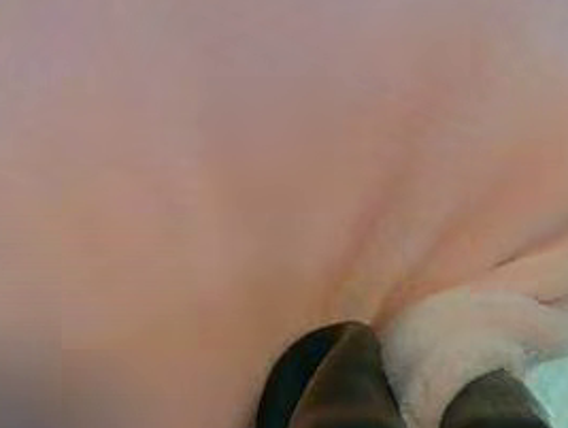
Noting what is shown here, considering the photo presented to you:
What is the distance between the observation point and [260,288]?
98 mm

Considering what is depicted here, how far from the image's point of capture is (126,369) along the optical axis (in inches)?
3.49

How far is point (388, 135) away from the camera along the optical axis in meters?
0.11

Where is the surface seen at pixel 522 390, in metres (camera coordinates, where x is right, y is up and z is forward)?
(0.023, -0.017, 0.082)

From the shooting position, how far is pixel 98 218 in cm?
9.3

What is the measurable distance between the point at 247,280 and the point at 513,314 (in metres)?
0.03

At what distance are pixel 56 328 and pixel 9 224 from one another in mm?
11

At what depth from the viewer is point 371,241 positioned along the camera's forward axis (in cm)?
10.4

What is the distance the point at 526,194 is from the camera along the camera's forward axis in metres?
0.11

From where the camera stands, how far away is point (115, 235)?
93 mm

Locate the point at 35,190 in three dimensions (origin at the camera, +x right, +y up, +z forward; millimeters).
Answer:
(-25, 2, 90)

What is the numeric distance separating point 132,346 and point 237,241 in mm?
17

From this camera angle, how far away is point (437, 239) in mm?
105

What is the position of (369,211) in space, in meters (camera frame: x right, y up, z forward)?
(0.010, 0.000, 0.105)

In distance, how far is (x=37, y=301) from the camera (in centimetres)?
8.7

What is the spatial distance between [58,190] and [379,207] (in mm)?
37
